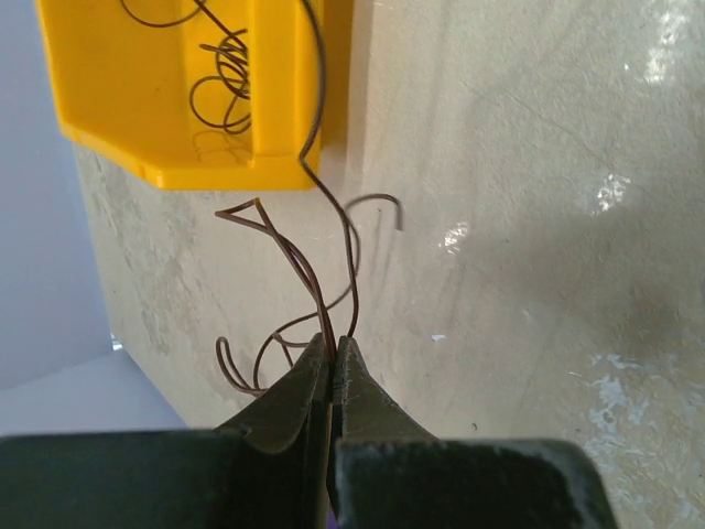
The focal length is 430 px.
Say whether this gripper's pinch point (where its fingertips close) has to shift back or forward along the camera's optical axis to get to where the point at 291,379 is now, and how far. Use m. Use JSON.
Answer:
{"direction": "back", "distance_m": 0.051}

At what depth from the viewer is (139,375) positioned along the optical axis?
0.661 m

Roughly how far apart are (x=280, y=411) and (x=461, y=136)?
12.4 cm

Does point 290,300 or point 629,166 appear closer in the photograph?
point 629,166

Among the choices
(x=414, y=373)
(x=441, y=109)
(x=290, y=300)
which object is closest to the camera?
(x=441, y=109)

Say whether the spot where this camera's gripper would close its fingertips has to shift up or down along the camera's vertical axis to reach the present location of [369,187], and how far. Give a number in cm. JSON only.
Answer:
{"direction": "up", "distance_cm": 6.2}

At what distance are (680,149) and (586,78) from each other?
0.033 m

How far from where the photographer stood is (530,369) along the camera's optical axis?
0.166 meters

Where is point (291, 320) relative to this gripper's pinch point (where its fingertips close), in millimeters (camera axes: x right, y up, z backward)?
(-36, -9, -131)

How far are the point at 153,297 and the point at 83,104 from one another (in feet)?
0.834

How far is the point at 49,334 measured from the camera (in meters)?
0.632

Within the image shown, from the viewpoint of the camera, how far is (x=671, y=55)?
112 mm

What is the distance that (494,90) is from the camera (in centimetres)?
14.8

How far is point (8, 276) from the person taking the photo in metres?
0.571

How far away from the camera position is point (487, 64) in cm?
14.7

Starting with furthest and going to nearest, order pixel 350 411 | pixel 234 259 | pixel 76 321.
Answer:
pixel 76 321
pixel 234 259
pixel 350 411

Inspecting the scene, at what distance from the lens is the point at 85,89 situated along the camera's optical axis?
253 millimetres

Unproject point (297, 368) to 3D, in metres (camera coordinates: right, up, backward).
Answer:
(-0.015, -0.024, -0.104)

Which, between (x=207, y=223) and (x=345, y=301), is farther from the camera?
(x=207, y=223)

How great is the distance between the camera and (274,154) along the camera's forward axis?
179mm

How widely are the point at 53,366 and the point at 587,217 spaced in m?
0.769

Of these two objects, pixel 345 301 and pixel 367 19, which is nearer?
pixel 367 19

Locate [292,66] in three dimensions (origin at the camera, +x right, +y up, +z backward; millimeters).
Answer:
(-26, 78, -166)

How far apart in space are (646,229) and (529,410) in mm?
84

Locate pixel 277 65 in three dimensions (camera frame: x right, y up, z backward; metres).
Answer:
(-0.032, 0.078, -0.165)

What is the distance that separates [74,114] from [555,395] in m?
0.295

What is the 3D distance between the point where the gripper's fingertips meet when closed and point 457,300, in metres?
0.061
